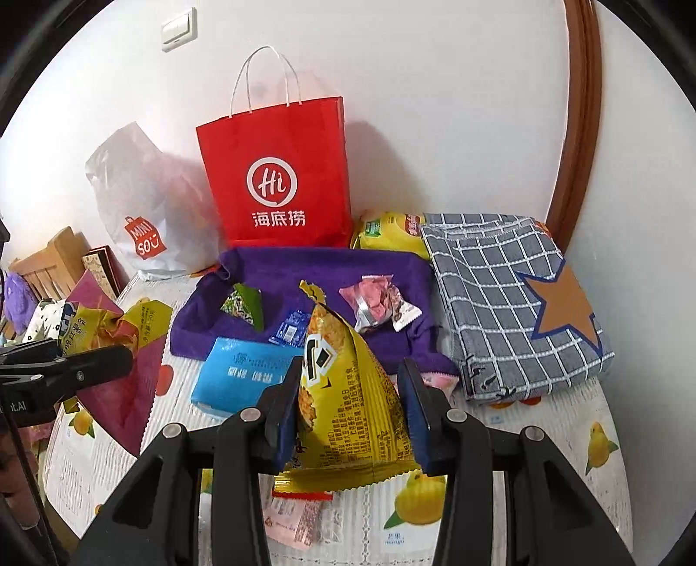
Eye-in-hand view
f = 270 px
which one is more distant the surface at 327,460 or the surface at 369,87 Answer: surface at 369,87
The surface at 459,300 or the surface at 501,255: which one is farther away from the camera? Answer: surface at 501,255
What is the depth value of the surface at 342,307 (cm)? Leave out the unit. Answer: 38.4
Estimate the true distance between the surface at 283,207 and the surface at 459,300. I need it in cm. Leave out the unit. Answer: 29.7
